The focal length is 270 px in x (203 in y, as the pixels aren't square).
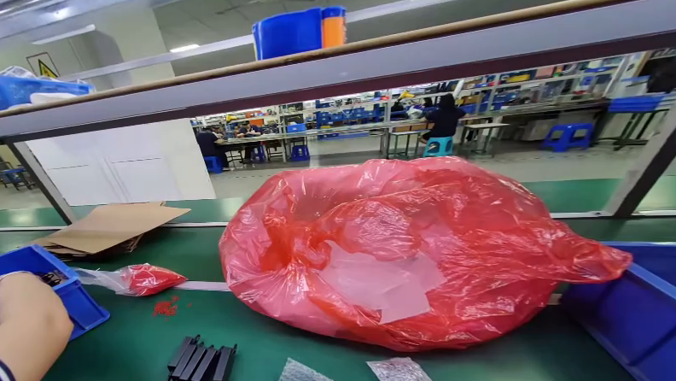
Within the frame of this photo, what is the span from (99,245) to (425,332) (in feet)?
3.13

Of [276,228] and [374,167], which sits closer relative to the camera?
[276,228]

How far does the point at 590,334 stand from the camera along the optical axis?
52.8cm

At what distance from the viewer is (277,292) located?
44.3cm

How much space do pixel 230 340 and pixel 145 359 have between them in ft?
0.63

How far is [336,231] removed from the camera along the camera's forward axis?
20.00 inches

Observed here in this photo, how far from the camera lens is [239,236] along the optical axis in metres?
0.61

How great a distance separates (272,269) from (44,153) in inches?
115.77

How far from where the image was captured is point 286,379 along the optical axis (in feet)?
1.11

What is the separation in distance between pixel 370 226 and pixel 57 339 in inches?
20.00

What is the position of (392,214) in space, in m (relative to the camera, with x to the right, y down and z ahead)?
(0.081, 0.055, 0.461)

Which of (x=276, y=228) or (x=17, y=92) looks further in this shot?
(x=17, y=92)

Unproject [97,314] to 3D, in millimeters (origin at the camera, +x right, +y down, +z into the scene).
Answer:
(-530, 364, 431)

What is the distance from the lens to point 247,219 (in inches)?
24.83

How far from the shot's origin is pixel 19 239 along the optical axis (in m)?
0.91

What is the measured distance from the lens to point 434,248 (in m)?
0.53

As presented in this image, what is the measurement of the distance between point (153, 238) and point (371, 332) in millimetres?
1184

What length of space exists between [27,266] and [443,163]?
1176mm

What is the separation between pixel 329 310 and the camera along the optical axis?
0.43m

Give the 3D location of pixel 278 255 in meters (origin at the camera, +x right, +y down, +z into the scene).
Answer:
(-0.107, 0.159, 0.468)
